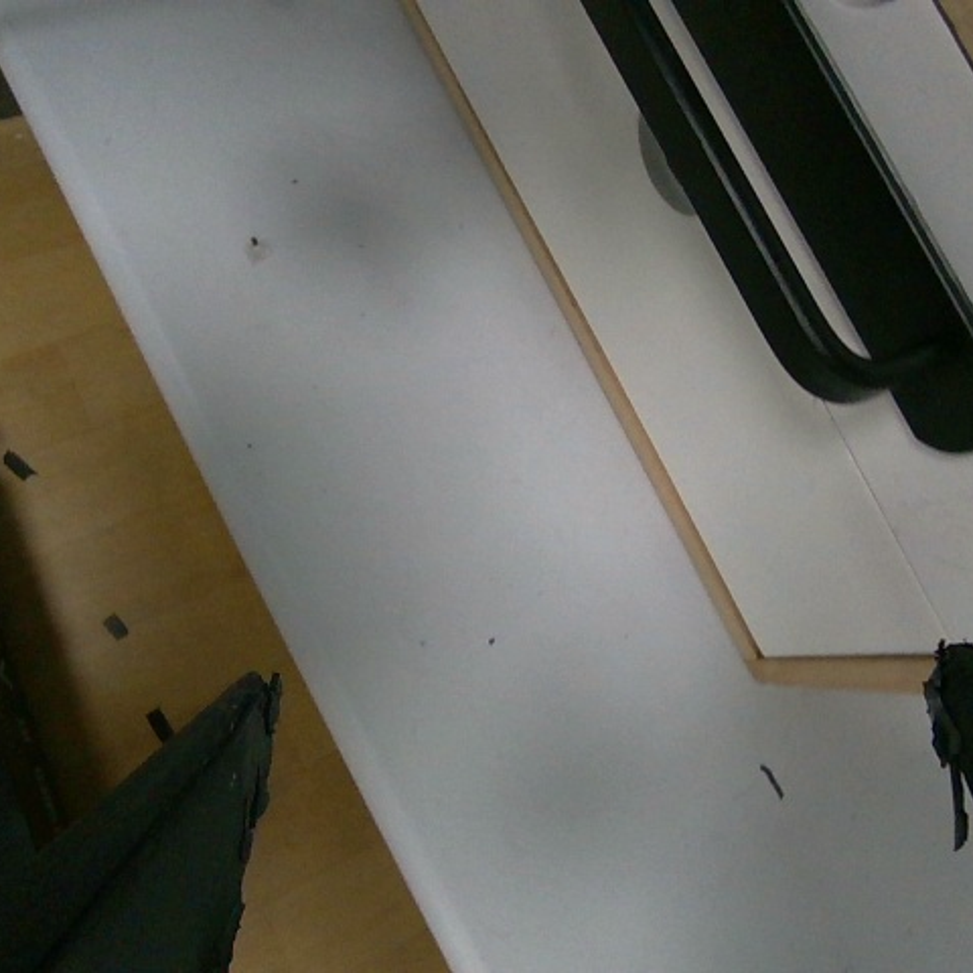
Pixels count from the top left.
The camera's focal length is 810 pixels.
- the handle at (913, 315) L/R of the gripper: right
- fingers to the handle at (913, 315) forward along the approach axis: 9.6 centimetres
